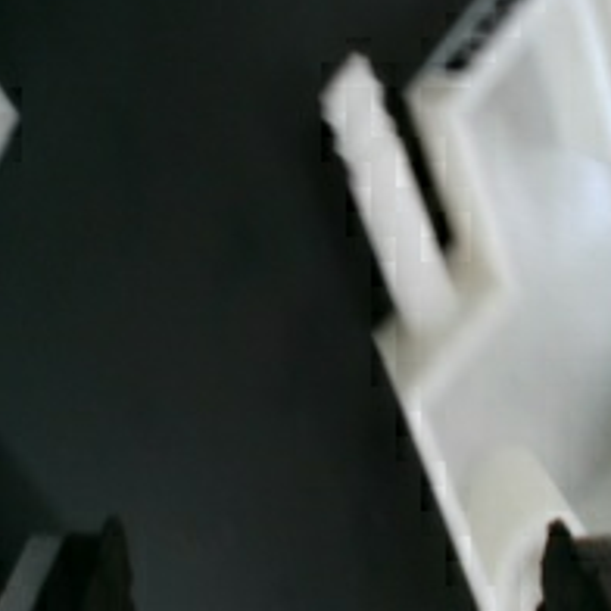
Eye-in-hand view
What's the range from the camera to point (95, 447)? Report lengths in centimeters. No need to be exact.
Roughly 16 centimeters.
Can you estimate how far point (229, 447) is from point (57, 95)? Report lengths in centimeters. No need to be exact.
8 centimeters or so.
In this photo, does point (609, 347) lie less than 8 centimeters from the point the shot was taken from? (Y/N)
N.
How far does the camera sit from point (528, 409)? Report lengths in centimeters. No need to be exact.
Roughly 17 centimeters.
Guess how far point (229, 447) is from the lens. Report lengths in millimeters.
166 millimeters, roughly.
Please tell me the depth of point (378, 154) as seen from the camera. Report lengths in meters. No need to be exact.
I'd say 0.14 meters.
